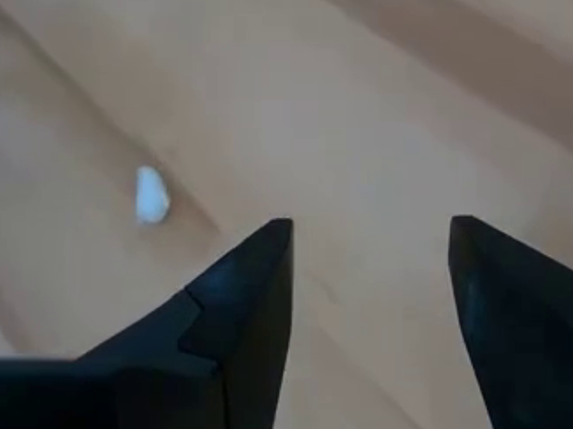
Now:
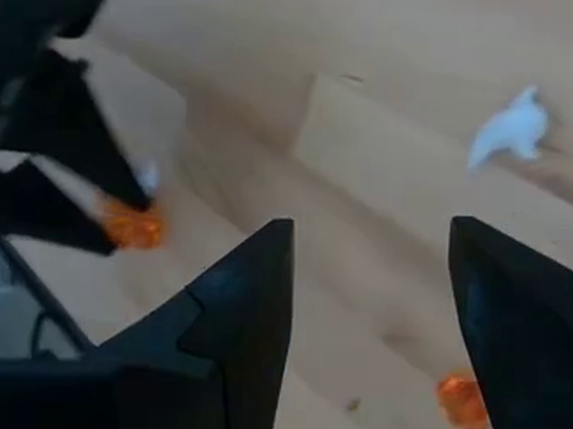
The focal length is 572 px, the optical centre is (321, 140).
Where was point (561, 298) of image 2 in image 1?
on the gripper
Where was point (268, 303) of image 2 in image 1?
on the gripper
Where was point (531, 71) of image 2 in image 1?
out of view
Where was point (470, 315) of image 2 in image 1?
on the gripper
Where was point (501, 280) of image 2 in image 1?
on the gripper
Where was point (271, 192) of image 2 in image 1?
out of view
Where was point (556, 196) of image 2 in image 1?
out of view
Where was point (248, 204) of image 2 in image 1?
out of view
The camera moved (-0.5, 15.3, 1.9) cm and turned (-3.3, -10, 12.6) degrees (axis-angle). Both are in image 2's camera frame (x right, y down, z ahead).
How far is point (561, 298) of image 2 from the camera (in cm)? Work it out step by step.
Same point in image 1: it moves with the camera, so can't triangulate
Depth by eye ≈ 7.2 cm
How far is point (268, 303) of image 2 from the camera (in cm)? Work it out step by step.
Same point in image 1: it moves with the camera, so can't triangulate
Depth by eye ≈ 7.4 cm
